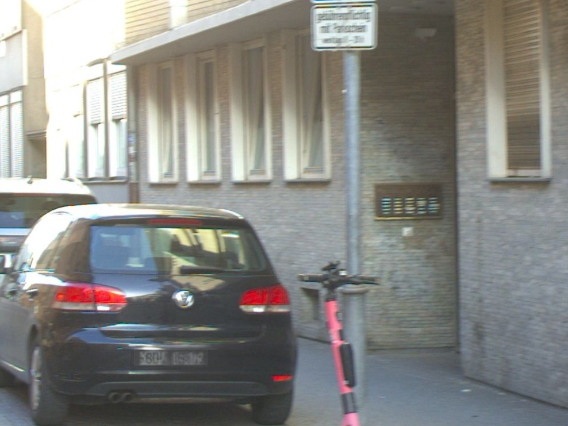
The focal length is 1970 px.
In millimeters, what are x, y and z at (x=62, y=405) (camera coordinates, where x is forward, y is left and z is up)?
(12776, 1439, -1236)

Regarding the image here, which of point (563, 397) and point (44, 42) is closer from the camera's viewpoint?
point (563, 397)

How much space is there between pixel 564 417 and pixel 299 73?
744 centimetres

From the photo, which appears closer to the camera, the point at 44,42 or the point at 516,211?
the point at 516,211

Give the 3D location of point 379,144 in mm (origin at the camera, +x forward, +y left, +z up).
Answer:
(17827, -858, 614)

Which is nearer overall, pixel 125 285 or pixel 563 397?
pixel 125 285

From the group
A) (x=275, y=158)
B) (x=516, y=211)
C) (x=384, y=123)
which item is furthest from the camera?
(x=275, y=158)

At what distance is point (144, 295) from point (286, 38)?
813 centimetres

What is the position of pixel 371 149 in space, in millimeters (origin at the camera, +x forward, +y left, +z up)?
(18078, -806, 579)

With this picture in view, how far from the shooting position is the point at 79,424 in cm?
1289

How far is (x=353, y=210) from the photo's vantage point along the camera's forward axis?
18.4 metres

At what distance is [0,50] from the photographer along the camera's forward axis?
1598 inches

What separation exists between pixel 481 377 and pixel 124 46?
497 inches

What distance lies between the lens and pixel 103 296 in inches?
498

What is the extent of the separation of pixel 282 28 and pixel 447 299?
3256mm

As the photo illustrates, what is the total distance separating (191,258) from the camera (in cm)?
1271

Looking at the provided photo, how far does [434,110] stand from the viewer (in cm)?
1785

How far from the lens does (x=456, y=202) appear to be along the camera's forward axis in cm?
1792

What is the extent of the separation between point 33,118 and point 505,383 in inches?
875

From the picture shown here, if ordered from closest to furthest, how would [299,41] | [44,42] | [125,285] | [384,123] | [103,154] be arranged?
[125,285], [384,123], [299,41], [103,154], [44,42]

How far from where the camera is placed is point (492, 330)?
1518 cm

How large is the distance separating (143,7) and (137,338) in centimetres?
1292

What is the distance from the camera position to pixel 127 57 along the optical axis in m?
27.5
